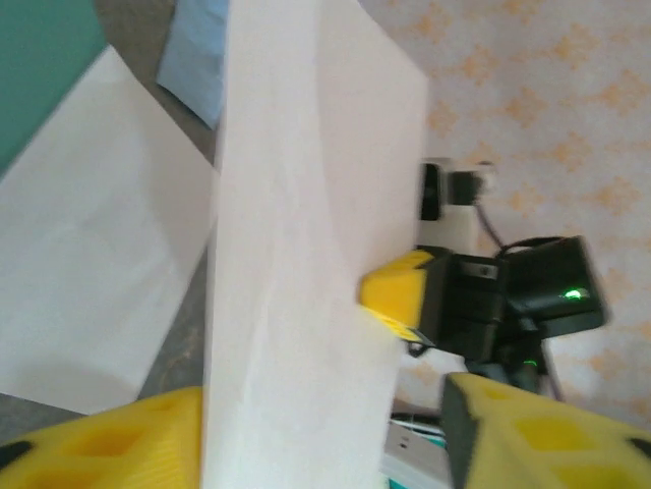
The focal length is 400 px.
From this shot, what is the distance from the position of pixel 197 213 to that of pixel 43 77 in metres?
0.199

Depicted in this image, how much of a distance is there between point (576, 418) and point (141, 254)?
0.409m

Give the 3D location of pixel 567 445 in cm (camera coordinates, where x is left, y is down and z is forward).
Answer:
(-4.1, 3.3, 6.5)

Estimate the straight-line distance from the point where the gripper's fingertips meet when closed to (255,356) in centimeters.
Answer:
7.2

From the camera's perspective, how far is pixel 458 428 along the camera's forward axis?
0.083m

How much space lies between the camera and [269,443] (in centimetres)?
17.3

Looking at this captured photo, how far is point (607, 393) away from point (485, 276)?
0.614 m

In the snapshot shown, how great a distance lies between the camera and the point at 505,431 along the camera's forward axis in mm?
64

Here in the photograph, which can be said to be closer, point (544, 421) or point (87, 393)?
point (544, 421)

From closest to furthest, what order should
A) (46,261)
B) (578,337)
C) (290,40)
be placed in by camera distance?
(290,40) → (46,261) → (578,337)

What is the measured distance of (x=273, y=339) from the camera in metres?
0.168

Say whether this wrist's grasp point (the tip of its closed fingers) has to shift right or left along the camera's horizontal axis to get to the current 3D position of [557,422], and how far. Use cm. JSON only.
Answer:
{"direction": "right", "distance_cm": 4.1}

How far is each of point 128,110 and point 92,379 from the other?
257mm

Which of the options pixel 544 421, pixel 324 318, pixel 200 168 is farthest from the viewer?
pixel 200 168

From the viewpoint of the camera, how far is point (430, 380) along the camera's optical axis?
0.794 m

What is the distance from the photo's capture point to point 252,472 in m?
0.166

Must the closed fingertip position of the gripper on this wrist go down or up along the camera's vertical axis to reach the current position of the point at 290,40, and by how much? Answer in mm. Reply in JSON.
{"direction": "up", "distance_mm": 116}

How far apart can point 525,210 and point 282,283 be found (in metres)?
0.588

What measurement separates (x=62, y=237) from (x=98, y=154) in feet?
0.273

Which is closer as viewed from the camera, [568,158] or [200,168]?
[200,168]

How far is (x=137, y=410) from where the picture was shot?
76mm

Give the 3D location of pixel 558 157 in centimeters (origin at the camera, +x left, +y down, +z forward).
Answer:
(-35.8, -13.2, 59.6)

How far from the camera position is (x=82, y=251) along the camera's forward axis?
0.352m

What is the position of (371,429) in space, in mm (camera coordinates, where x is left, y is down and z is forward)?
(-31, 112, 244)

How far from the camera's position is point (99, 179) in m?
0.365

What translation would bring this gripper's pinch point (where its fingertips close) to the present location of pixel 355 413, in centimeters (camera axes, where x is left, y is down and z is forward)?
(-1.9, 6.0, 13.3)

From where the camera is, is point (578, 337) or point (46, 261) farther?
point (578, 337)
